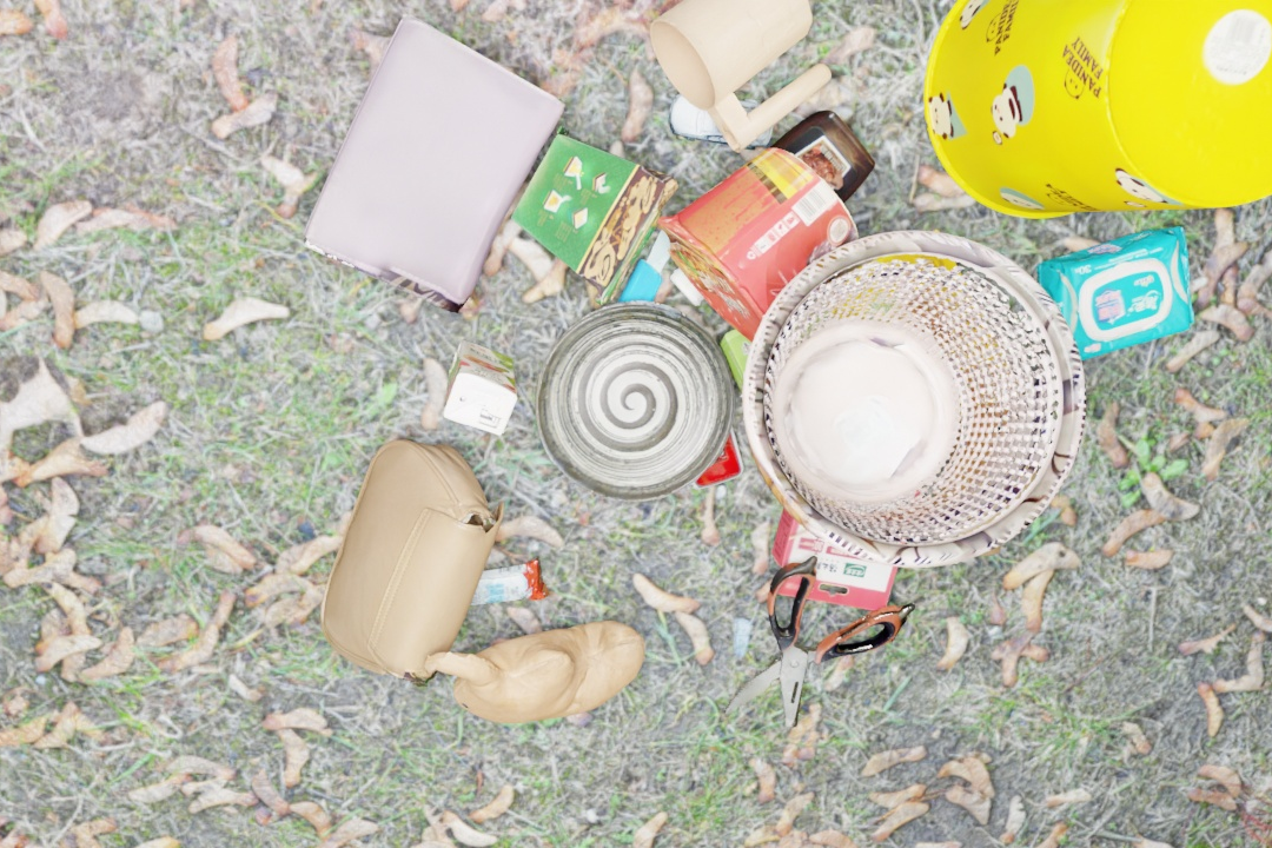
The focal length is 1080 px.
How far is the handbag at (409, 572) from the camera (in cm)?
94.9
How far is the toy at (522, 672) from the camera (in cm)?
96.1
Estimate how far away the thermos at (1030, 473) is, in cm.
100.0
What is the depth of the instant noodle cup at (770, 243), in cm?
86.2
